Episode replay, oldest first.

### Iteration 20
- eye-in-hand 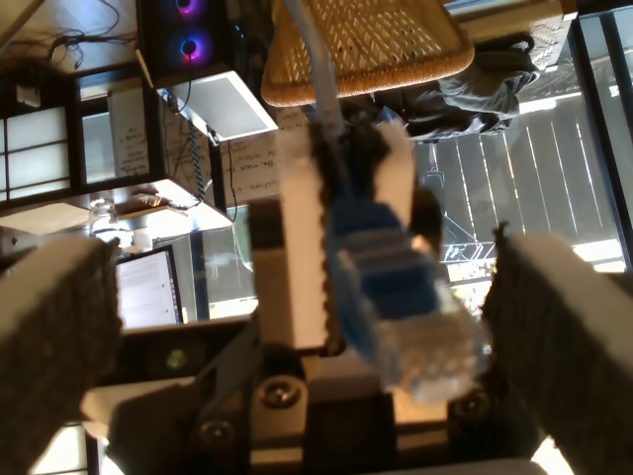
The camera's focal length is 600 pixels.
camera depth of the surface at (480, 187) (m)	3.2
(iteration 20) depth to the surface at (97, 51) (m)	2.4

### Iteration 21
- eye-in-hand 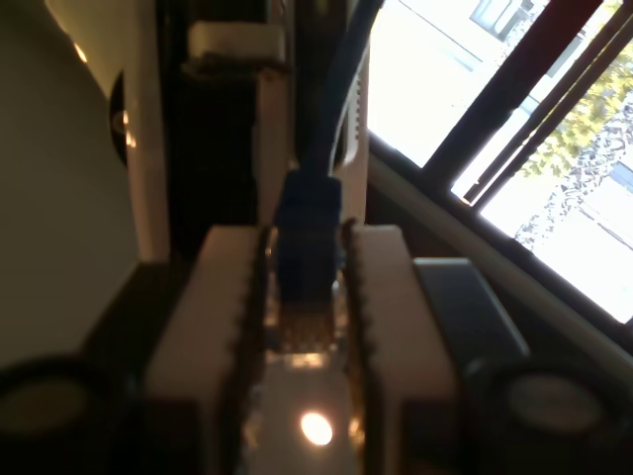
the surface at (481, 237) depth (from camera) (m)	2.4
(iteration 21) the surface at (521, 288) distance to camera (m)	2.4

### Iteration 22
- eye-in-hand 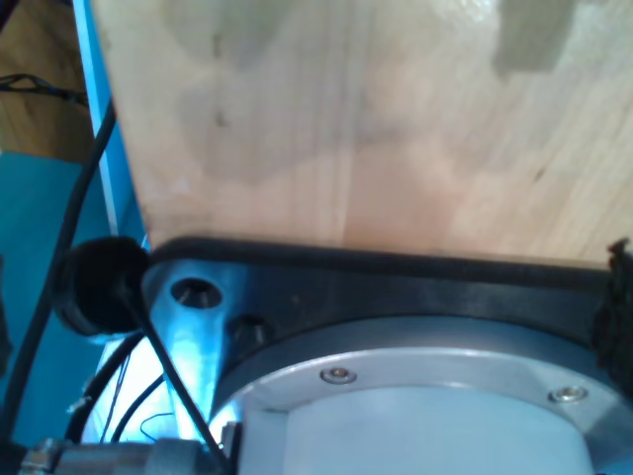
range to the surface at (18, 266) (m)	1.0

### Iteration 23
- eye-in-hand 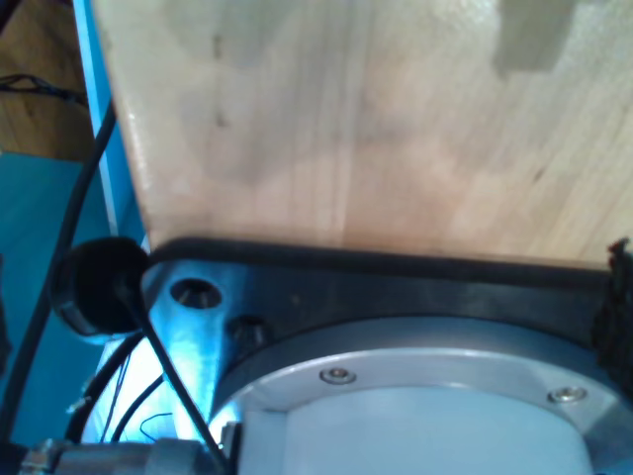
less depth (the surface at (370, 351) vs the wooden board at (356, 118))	wooden board at (356, 118)
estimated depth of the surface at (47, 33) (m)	1.0
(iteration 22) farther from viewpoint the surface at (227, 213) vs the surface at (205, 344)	surface at (205, 344)
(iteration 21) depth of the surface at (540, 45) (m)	2.4
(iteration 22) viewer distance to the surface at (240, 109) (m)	0.1
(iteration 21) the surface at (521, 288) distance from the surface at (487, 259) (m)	0.2
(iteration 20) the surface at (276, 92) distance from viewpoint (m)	1.4
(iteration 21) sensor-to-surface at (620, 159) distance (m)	2.7
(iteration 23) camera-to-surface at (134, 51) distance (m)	0.1
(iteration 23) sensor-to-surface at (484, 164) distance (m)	0.1
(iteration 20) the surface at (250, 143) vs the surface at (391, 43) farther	surface at (250, 143)
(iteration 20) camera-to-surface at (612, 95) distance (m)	2.9
